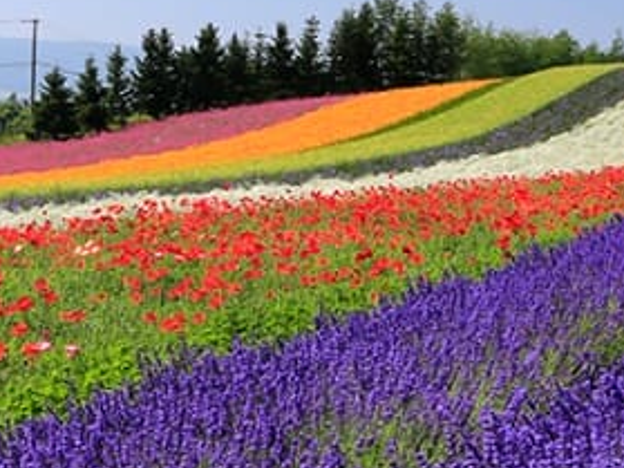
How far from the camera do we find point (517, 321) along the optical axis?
514 cm

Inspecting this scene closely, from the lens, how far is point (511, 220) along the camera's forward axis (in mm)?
9894

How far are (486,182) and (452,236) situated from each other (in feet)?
15.7

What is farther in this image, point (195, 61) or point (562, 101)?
point (195, 61)

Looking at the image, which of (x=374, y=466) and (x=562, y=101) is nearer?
(x=374, y=466)

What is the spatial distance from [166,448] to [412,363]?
3.91 ft

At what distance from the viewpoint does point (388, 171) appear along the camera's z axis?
61.7 feet

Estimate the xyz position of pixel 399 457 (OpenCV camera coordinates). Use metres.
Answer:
(0.24, 0.62, 3.71)

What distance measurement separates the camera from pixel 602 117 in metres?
30.6

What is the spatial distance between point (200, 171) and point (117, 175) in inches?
44.7

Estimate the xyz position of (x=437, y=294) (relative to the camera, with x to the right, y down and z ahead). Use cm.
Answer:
(58, 28, 619)

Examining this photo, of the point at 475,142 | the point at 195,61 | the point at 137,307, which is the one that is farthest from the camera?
the point at 195,61

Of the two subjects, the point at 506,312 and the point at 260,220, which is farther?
the point at 260,220

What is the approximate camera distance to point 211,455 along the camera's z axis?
138 inches

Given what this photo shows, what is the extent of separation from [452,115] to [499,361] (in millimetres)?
28646

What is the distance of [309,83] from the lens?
170 ft

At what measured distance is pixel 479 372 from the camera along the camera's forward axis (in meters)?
4.61

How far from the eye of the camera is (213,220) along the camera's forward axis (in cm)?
1018

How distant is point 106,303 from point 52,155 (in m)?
23.7

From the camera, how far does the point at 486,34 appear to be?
73.5 meters

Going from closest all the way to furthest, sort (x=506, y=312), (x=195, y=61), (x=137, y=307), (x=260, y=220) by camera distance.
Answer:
(x=506, y=312) → (x=137, y=307) → (x=260, y=220) → (x=195, y=61)

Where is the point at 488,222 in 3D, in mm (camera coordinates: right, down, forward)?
(1351, -84, 10274)

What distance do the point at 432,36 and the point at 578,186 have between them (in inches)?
1699
